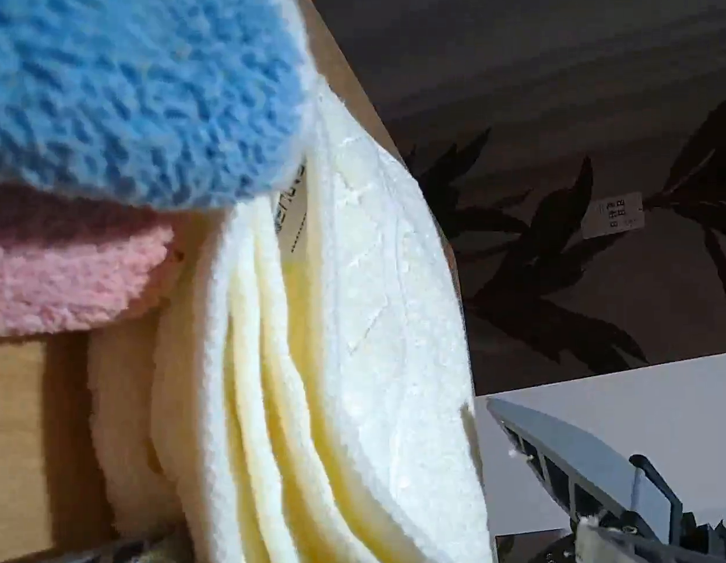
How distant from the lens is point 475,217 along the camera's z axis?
1.22 metres

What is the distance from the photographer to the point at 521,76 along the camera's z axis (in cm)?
111.8

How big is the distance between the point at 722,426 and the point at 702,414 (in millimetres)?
32

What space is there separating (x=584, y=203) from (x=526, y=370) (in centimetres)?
37.1

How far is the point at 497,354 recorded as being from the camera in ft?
4.07

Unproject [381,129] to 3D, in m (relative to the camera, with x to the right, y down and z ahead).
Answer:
(0.013, -0.115, 0.441)

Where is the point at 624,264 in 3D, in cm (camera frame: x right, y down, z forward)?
(55.0, -4.6, 116.9)

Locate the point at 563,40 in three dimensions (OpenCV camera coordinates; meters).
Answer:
(0.361, -0.448, 1.045)

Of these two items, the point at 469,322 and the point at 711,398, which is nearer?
the point at 711,398

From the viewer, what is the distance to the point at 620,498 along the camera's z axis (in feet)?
0.61

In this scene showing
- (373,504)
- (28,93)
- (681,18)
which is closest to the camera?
(28,93)

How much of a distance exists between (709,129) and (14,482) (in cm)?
129.5

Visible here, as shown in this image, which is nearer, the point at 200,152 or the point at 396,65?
the point at 200,152

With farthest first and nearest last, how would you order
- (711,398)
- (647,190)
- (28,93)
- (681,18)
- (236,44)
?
(647,190), (681,18), (711,398), (236,44), (28,93)

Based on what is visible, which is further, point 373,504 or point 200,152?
point 373,504

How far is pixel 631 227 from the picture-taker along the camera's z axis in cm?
114.3

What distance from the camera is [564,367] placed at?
46.78 inches

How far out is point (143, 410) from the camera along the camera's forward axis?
107 mm

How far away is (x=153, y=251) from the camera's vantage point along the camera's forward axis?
9.8cm

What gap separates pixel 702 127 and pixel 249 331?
1280mm

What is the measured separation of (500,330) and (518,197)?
11.42 inches

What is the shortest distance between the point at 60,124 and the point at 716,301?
1.32 meters

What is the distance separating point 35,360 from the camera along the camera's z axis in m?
0.11
